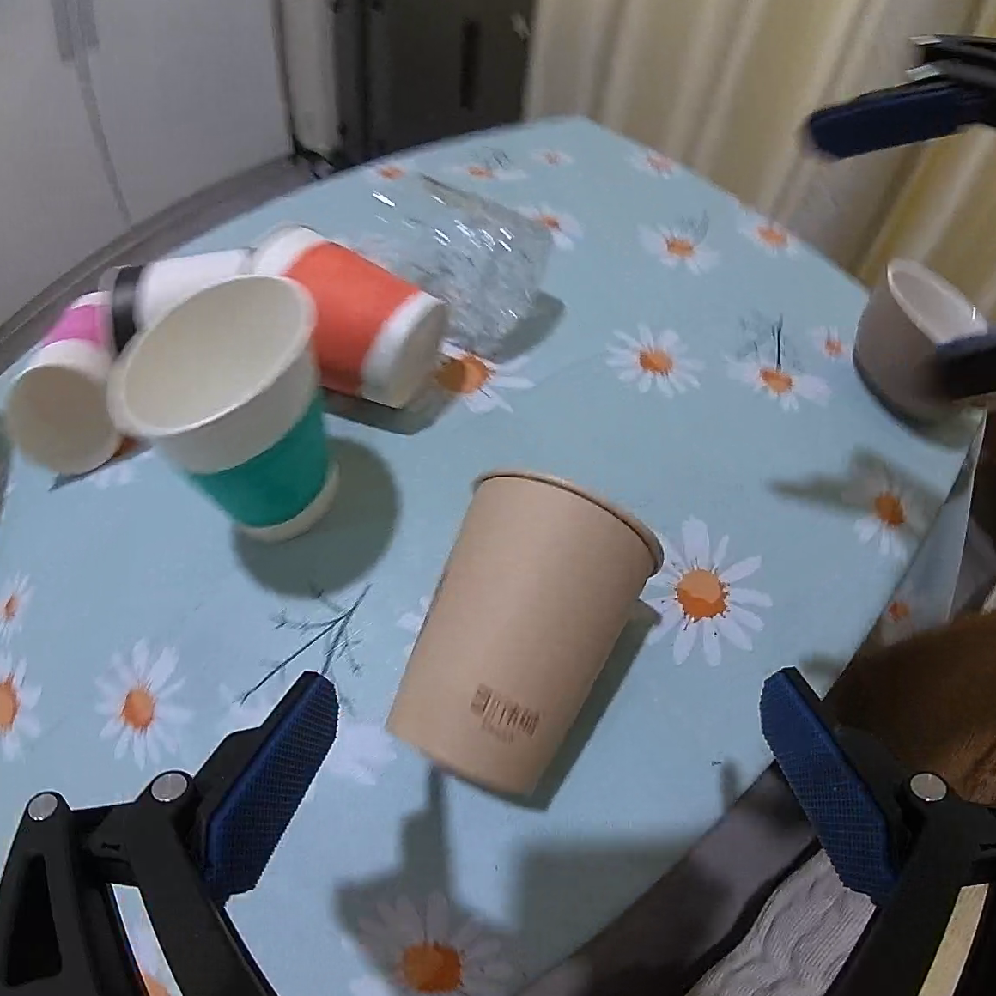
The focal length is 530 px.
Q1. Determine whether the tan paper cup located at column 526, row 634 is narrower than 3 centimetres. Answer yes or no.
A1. no

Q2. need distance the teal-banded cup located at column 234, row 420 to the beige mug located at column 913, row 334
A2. 33.2 centimetres

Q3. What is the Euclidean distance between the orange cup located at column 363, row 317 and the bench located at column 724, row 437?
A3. 18.4 centimetres

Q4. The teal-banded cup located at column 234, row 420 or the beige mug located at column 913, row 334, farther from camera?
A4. the beige mug

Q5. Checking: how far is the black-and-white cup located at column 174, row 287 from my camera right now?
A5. 19.3 centimetres

